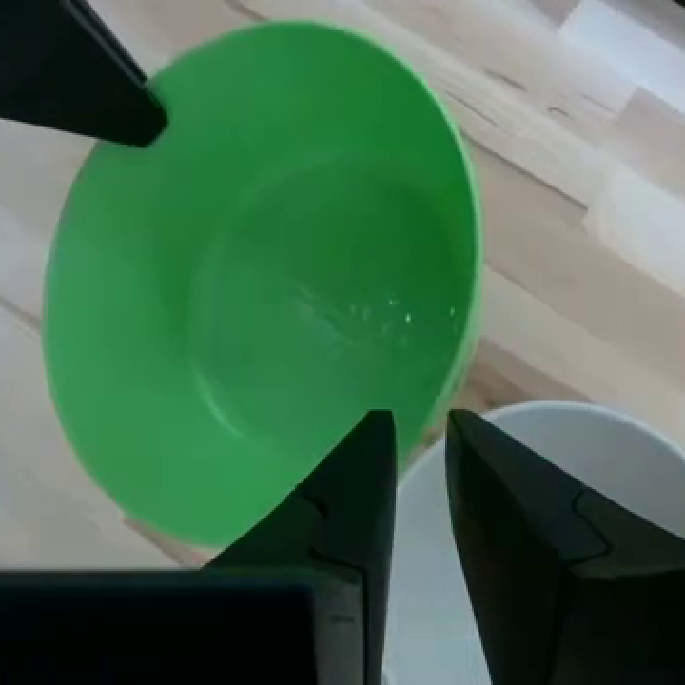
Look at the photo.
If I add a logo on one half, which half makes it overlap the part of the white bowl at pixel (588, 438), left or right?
right
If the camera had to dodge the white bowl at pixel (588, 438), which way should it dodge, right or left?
left
